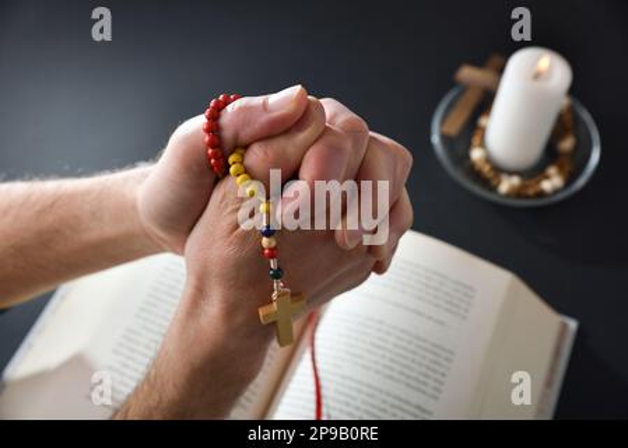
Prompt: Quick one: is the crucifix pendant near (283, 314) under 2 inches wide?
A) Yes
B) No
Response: A

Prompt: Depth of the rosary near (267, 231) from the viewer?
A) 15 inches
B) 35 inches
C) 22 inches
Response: C

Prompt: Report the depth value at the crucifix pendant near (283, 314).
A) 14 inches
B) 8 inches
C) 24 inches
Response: C

